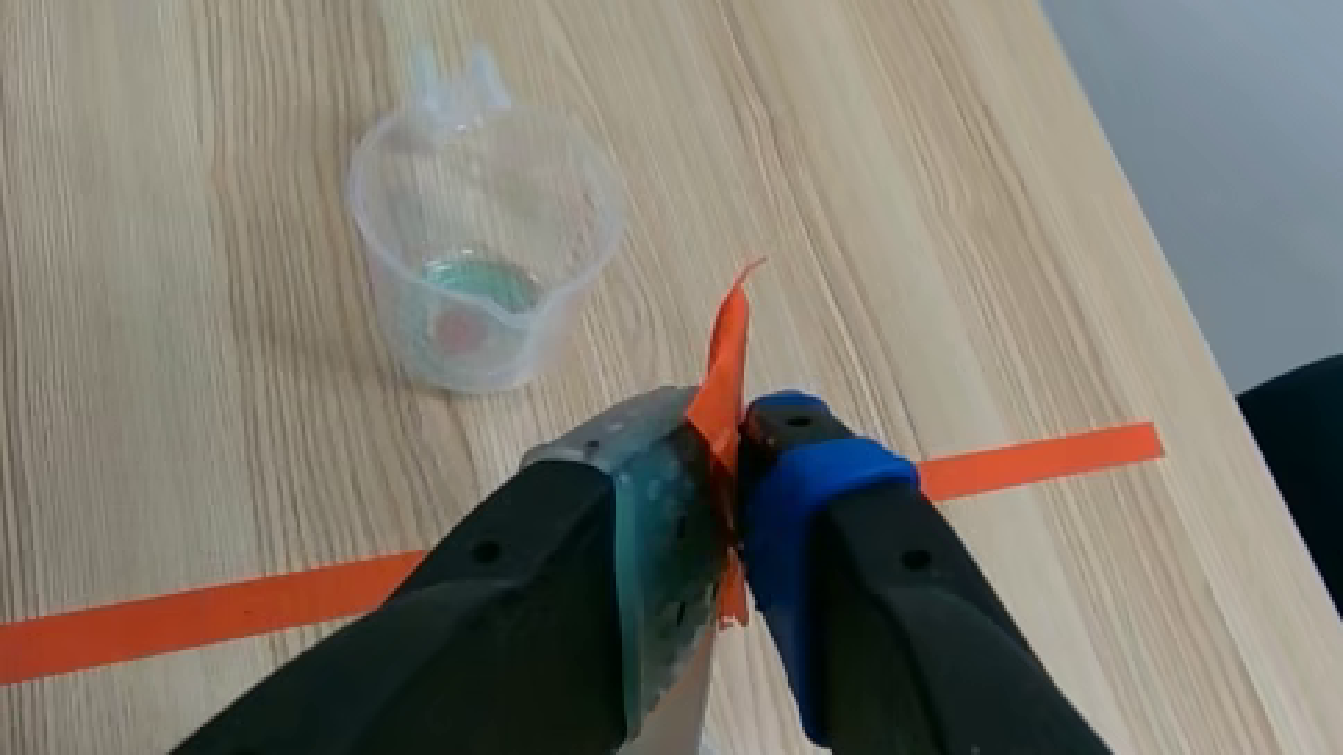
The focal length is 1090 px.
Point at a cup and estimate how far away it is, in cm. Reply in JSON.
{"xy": [484, 201], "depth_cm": 48.2}
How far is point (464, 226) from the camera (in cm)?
47.4
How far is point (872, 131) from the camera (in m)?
0.588
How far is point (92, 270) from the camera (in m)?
0.410
